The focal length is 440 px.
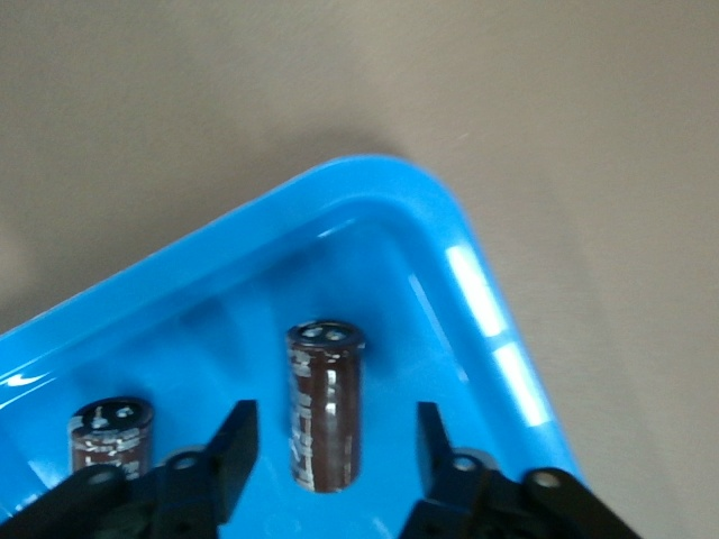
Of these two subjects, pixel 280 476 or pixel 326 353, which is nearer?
pixel 326 353

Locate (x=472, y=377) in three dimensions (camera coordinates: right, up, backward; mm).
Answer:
(45, -43, -179)

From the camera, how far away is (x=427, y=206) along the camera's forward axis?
5.36 inches

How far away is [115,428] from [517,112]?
19.5 cm

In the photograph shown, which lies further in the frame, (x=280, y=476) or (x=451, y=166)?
(x=280, y=476)

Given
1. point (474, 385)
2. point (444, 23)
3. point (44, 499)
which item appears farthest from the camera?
point (474, 385)

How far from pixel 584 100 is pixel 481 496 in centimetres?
14.4

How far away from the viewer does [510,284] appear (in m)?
0.179

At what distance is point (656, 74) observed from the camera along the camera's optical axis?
0.528 ft

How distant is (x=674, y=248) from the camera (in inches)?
6.94

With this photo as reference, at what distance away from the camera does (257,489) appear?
0.198 metres

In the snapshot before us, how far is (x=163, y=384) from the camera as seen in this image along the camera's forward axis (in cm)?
18.4

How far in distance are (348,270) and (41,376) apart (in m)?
0.138

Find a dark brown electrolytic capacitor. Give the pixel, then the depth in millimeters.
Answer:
(326, 404), 164 millimeters

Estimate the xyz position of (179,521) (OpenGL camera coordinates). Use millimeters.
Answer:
(-36, -49, -85)

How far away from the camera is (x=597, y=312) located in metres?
0.182

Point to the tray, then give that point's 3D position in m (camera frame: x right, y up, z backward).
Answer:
(394,186), at (0.010, 0.027, -0.135)

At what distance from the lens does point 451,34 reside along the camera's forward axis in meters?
0.157
